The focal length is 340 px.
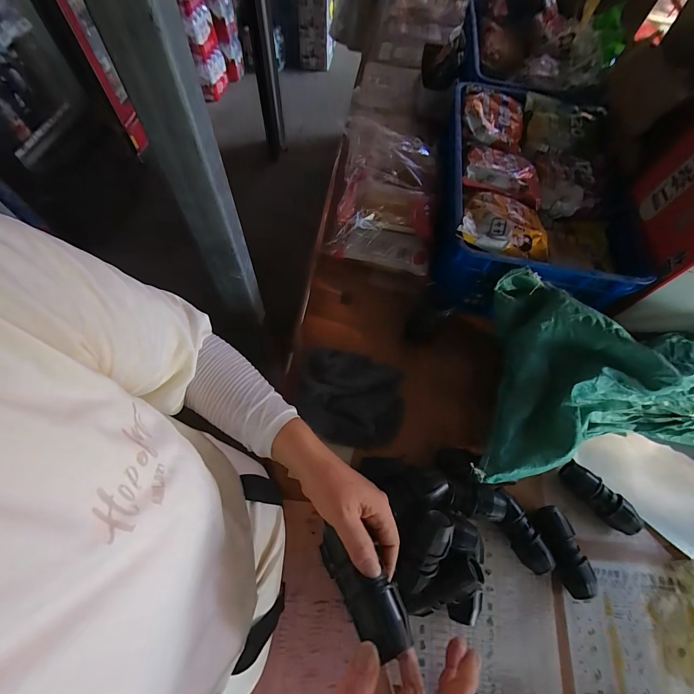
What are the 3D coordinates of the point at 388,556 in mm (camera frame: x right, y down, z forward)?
(39, 197, 310)

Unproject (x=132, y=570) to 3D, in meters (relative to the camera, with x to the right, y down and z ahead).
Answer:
(-0.132, 0.137, 0.204)

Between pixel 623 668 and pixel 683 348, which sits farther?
pixel 683 348

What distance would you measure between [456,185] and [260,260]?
873 millimetres

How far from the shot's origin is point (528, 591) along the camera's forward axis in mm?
473

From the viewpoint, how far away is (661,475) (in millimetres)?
564

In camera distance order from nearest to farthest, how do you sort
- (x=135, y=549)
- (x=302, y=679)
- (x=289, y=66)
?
1. (x=135, y=549)
2. (x=302, y=679)
3. (x=289, y=66)

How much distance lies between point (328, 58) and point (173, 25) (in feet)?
4.499

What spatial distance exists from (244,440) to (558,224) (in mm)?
679

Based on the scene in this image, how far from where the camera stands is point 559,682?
42.4cm

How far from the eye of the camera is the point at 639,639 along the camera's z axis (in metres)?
0.457

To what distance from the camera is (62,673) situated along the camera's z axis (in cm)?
16.6

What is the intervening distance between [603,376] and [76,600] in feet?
1.984

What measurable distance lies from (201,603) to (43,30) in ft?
7.022

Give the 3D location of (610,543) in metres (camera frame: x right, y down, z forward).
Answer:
(0.407, 0.305, 0.508)

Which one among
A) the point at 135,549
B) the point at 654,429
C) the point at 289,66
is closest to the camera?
the point at 135,549

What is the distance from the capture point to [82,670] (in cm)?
17.4

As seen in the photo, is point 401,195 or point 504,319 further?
point 401,195

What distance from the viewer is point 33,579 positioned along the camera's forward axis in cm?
15.8

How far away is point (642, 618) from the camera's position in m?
0.467

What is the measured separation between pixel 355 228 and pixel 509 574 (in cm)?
62.3

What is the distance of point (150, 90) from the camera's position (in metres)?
0.327

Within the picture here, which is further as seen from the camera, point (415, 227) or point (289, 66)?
point (289, 66)
